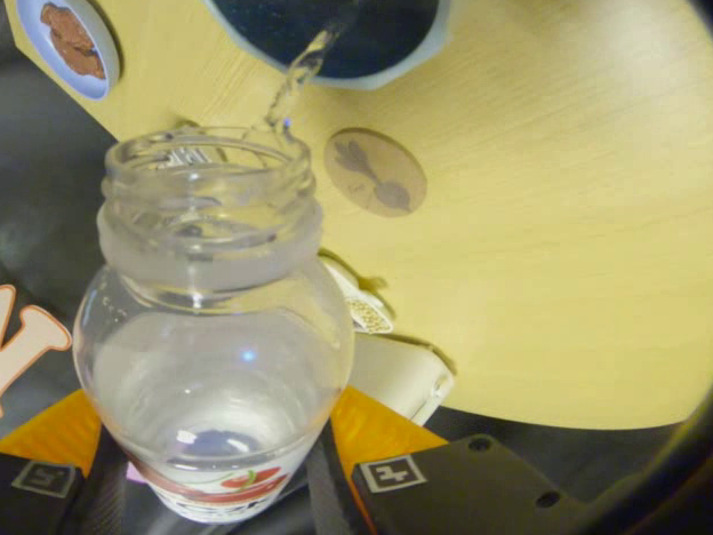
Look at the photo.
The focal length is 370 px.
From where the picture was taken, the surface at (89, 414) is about 9 cm away.
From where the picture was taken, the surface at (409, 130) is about 23 cm away.
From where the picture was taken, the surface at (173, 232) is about 6 cm away.
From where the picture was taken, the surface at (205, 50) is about 25 cm away.
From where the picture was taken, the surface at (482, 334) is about 43 cm away.
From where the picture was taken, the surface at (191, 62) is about 26 cm away.
